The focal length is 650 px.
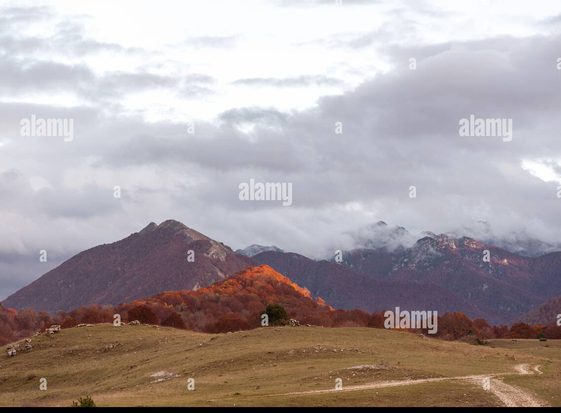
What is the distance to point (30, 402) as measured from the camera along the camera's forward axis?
48135 millimetres

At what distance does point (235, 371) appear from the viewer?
178 feet

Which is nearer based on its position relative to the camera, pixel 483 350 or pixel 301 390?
pixel 301 390

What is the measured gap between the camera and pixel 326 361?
55965mm

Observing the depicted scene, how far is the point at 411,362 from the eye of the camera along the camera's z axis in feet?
185

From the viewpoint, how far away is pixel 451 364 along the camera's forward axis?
5618 centimetres

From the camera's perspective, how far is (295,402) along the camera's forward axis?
111 feet

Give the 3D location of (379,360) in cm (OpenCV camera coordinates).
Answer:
(837, 1308, 5520)

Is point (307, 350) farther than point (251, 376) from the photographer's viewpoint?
Yes

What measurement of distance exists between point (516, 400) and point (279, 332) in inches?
1695

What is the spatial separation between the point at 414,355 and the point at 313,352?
10530mm

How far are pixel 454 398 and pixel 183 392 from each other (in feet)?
58.3

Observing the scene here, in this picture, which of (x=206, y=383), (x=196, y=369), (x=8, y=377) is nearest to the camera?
(x=206, y=383)

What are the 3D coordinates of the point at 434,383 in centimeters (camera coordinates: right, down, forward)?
(987, 1132, 4169)

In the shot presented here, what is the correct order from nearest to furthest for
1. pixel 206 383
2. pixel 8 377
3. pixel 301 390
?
pixel 301 390 → pixel 206 383 → pixel 8 377

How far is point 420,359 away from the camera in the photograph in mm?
59946

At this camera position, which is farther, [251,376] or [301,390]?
[251,376]

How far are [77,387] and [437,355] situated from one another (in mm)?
34807

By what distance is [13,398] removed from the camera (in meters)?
54.5

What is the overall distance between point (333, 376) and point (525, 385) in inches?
501

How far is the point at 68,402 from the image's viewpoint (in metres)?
41.1

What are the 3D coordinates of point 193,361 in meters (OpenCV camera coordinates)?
(-8.18, 14.56, 60.86)
